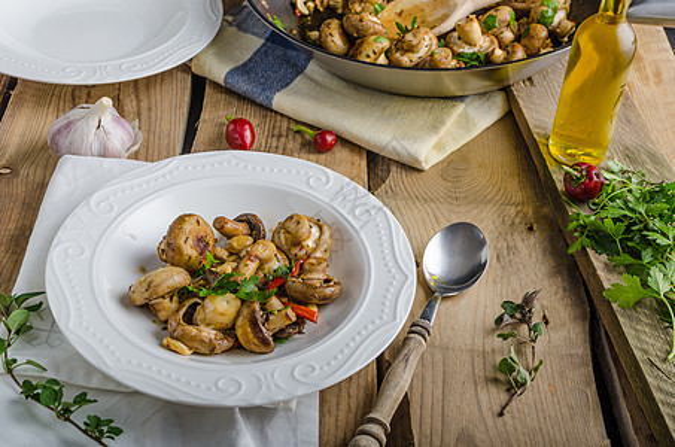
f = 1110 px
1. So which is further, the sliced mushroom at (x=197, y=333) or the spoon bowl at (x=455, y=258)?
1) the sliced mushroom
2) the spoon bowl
2) the spoon bowl
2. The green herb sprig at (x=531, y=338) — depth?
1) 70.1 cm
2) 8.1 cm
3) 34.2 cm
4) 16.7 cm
1) 70.1 cm
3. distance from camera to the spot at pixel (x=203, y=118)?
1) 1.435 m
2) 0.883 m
2) 0.883 m
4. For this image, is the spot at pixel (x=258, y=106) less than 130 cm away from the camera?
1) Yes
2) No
1) Yes
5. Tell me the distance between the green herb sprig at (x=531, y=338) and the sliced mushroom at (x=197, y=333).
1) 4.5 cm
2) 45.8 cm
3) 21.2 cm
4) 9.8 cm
3) 21.2 cm
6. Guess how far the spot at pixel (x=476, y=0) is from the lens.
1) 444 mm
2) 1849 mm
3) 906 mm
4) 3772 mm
3) 906 mm
